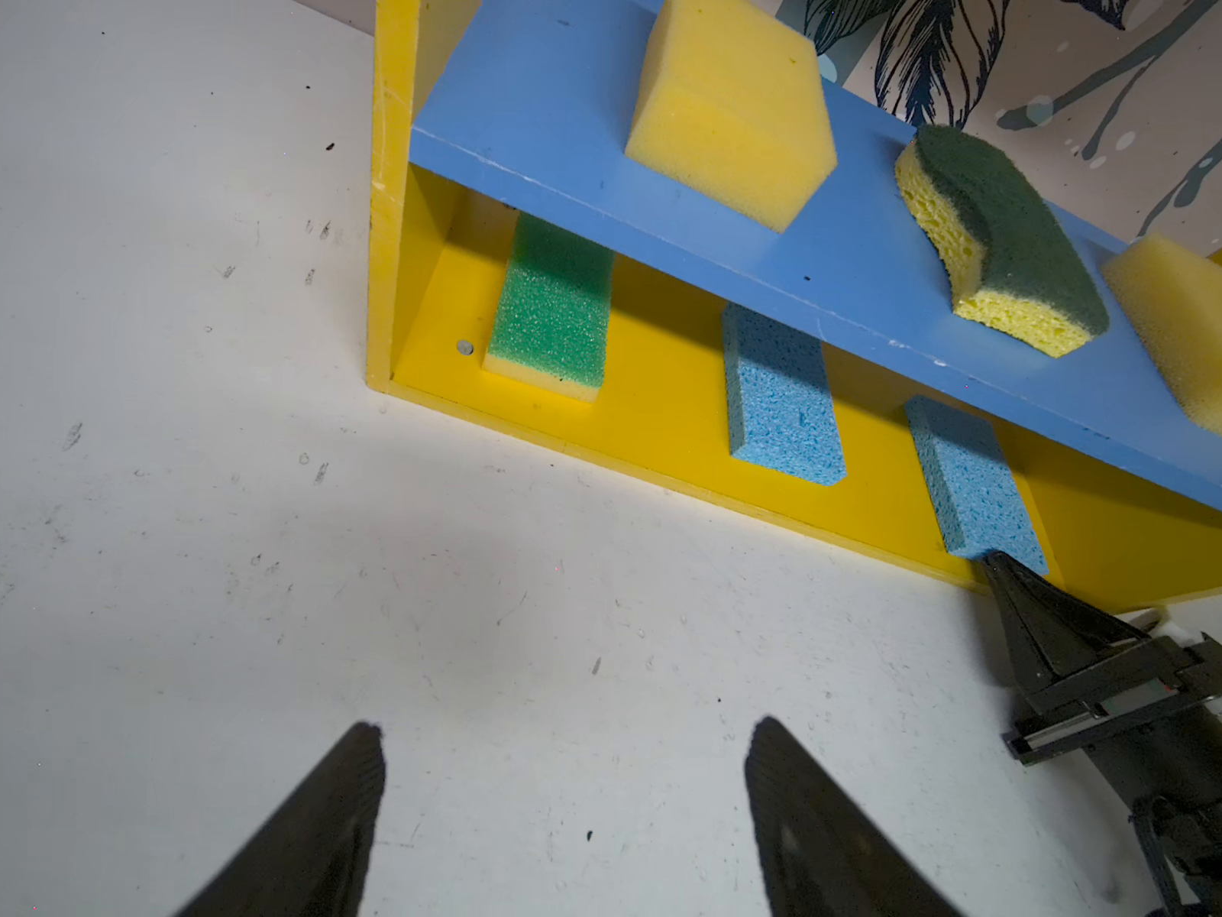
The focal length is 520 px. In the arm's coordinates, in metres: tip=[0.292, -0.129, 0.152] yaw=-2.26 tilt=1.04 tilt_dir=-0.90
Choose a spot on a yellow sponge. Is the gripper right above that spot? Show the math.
Yellow sponge: at (730, 125)
Going straight down, the gripper lands at: (438, 765)
Error right in the picture ≈ 0.054 m
Error up in the picture ≈ 0.172 m
Picture right, in the arm's axes = (cos(yaw), sin(yaw)) = (cos(-2.26), sin(-2.26)) = (-0.636, -0.772)
Picture up, in the arm's axes = (-sin(yaw), cos(yaw)) = (0.772, -0.636)
Move = error right × picture right + error up × picture up = 0.054 × (-0.636, -0.772) + 0.172 × (0.772, -0.636) = (0.098, -0.151) m
New position = tip + move = (0.292, -0.129) + (0.098, -0.151) = (0.390, -0.280) m
Distance to move = √(0.098² + (-0.151)²) = 0.180 m
Lined up (within 0.02 m)? 0.180 ≥ 0.02, so no
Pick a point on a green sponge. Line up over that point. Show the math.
Green sponge: at (547, 345)
Going straight down, the gripper lands at: (438, 765)
Error right in the picture ≈ 0.034 m
Error up in the picture ≈ 0.189 m
Picture right, in the arm's axes = (cos(yaw), sin(yaw)) = (cos(-2.26), sin(-2.26)) = (-0.636, -0.772)
Picture up, in the arm's axes = (-sin(yaw), cos(yaw)) = (0.772, -0.636)
Move = error right × picture right + error up × picture up = 0.034 × (-0.636, -0.772) + 0.189 × (0.772, -0.636) = (0.124, -0.146) m
New position = tip + move = (0.292, -0.129) + (0.124, -0.146) = (0.416, -0.275) m
Distance to move = √(0.124² + (-0.146)²) = 0.192 m
Lined up to begin with (within 0.02 m)? 0.192 ≥ 0.02, so no
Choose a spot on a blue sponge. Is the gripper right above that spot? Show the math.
Blue sponge: at (781, 409)
Going straight down, the gripper lands at: (438, 765)
Error right in the picture ≈ 0.196 m
Error up in the picture ≈ 0.187 m
Picture right, in the arm's axes = (cos(yaw), sin(yaw)) = (cos(-2.26), sin(-2.26)) = (-0.636, -0.772)
Picture up, in the arm's axes = (-sin(yaw), cos(yaw)) = (0.772, -0.636)
Move = error right × picture right + error up × picture up = 0.196 × (-0.636, -0.772) + 0.187 × (0.772, -0.636) = (0.020, -0.270) m
New position = tip + move = (0.292, -0.129) + (0.020, -0.270) = (0.312, -0.399) m
Distance to move = √(0.020² + (-0.270)²) = 0.271 m
Lined up (within 0.02 m)? 0.271 ≥ 0.02, so no
